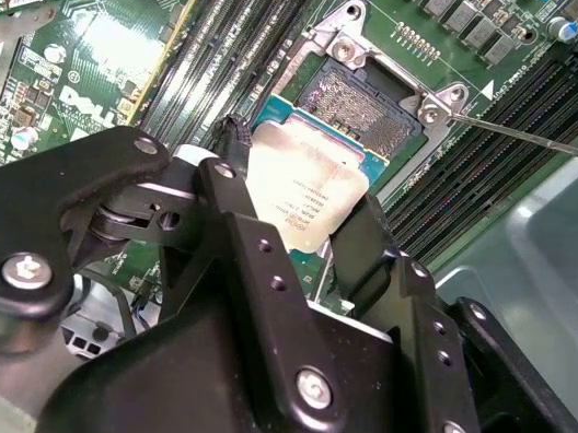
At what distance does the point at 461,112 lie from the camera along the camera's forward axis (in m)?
0.19

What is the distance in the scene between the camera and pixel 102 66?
0.18 metres

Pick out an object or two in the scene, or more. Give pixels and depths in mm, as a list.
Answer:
- cpu [302,200]: 152 mm
- socket [355,104]: 185 mm
- thin lever [532,138]: 144 mm

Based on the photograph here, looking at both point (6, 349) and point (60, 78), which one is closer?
point (6, 349)

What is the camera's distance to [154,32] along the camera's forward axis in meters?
0.17

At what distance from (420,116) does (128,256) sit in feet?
0.55

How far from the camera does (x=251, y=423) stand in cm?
6.2

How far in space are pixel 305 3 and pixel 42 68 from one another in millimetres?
115

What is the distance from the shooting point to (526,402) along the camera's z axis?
0.10 metres

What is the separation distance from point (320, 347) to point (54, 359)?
4.1 centimetres

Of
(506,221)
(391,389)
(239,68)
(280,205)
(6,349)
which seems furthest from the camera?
(506,221)

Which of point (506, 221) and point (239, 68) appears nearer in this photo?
point (239, 68)

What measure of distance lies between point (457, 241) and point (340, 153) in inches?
4.26

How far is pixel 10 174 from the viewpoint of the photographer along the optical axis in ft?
0.24

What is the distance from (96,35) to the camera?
172 millimetres

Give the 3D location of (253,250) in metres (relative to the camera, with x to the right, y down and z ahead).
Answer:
(-0.007, 0.007, 0.085)

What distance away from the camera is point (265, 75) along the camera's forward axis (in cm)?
18.0

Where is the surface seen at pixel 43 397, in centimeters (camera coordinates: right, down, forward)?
(-3.4, 2.5, 5.7)
